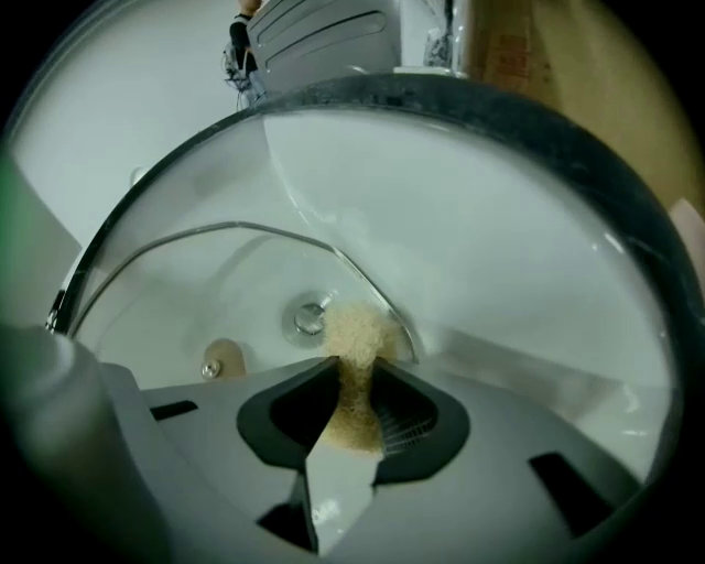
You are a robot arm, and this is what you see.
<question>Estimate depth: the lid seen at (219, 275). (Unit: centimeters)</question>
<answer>about 17.0 cm</answer>
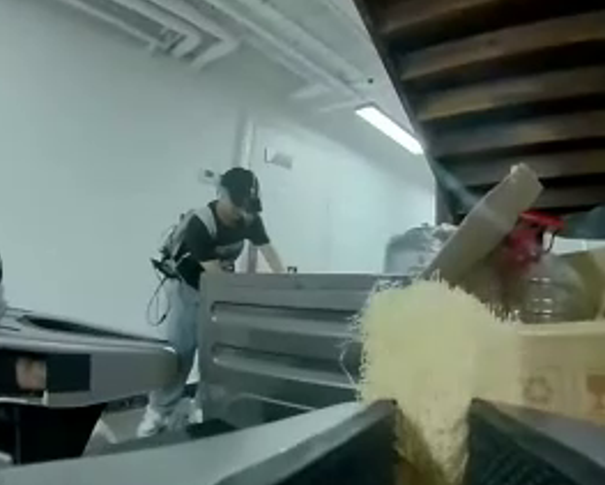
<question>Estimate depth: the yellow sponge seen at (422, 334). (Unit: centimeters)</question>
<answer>about 10.3 cm</answer>
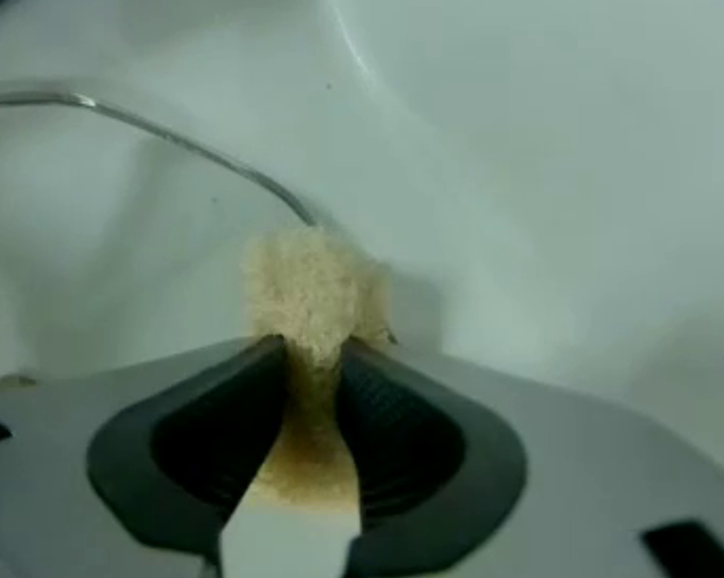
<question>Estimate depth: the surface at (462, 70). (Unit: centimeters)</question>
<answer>about 11.2 cm</answer>
